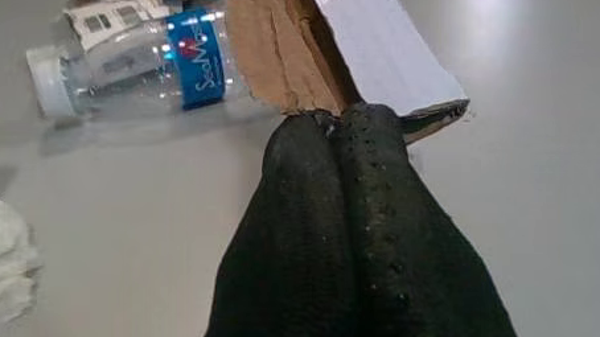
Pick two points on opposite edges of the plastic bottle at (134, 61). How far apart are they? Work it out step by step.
Actual size ≈ 4.7 cm
Endpoints: (130, 29), (142, 115)
Apparent size = √((142 - 130)² + (115 - 29)²) = 87 px
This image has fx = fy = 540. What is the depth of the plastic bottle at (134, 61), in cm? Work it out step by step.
Depth = focal length × actual size / apparent size = 540 × 4.7 / 87 = 29.2 cm
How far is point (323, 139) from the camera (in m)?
0.087
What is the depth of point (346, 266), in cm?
6.1
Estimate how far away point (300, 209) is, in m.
0.067
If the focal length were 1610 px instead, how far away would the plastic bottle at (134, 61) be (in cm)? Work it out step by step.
Depth = focal length × actual size / apparent size = 1610 × 4.7 / 87 = 87.0 cm
